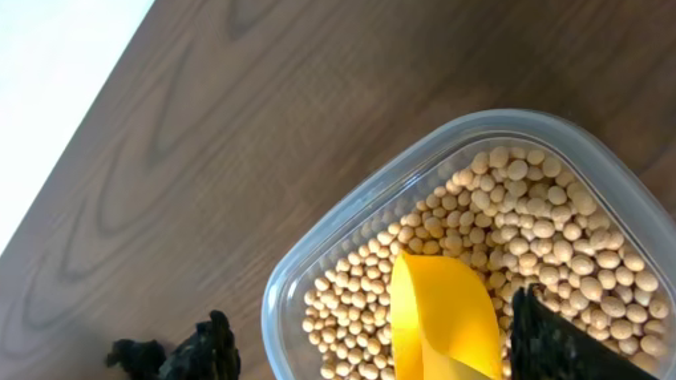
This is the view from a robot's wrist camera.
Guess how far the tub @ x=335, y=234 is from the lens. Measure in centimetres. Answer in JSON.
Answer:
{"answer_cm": 17.8}
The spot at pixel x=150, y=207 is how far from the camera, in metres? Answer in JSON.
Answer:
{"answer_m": 0.377}
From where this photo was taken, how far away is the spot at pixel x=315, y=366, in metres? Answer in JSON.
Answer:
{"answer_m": 0.198}
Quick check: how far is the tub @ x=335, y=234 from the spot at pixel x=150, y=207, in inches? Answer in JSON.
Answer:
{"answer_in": 10.0}
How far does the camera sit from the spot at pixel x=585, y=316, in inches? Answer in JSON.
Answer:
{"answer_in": 5.6}
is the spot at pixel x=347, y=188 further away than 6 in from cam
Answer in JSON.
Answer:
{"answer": true}
